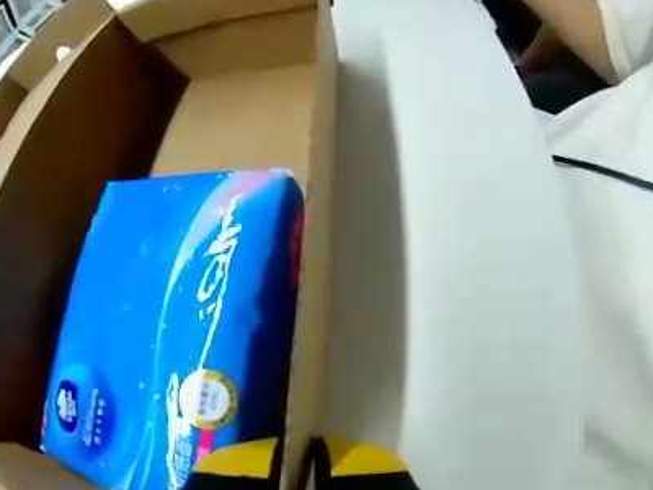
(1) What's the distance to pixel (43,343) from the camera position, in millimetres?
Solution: 131mm
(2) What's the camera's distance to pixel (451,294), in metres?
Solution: 0.161m
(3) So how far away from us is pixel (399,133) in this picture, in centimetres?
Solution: 20.6cm
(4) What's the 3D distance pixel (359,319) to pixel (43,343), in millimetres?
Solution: 169mm
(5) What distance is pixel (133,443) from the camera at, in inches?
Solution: 3.5in
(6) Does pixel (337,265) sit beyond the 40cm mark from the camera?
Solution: no
